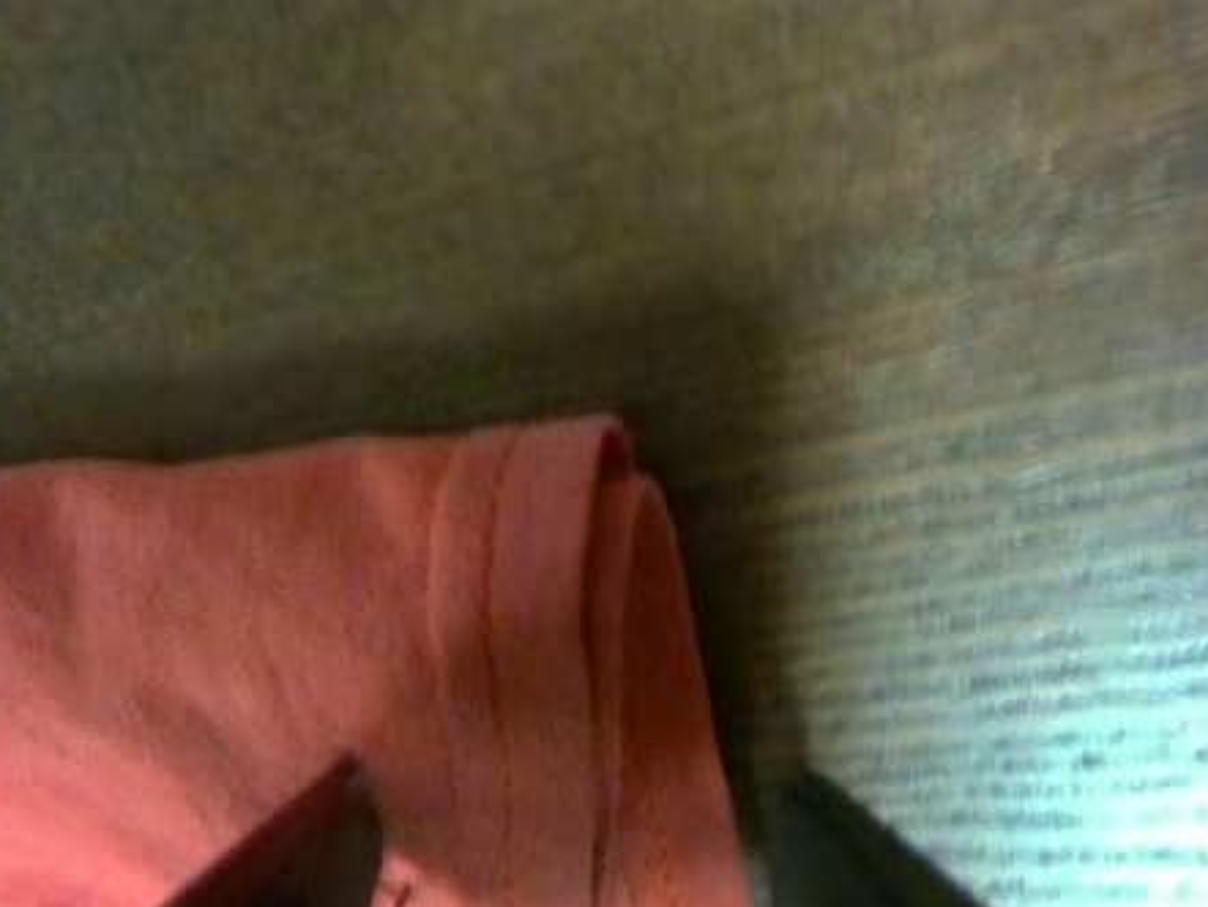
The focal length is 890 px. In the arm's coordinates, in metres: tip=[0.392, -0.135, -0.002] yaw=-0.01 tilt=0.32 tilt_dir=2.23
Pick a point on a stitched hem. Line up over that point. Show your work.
Stitched hem: pixel (556, 602)
Where the gripper would land: (569, 814)
Offset right in the picture ≈ 0.000 m
Offset up in the picture ≈ 0.025 m
Picture right, in the arm's axes = (cos(yaw), sin(yaw)) = (cos(-0.01), sin(-0.01)) = (1.000, -0.010)
Picture up, in the arm's axes = (-sin(yaw), cos(yaw)) = (0.010, 1.000)
Move = offset right · picture right + offset up · picture up = 0.000 · (1.000, -0.010) + 0.025 · (0.010, 1.000) = (0.000, 0.025) m
New position = tip + move = (0.392, -0.135) + (0.000, 0.025) = (0.392, -0.110) m
Distance to move = √(0.000² + 0.025²) = 0.025 m
Lined up before moving (within 0.02 m)? 0.025 ≥ 0.02, so no
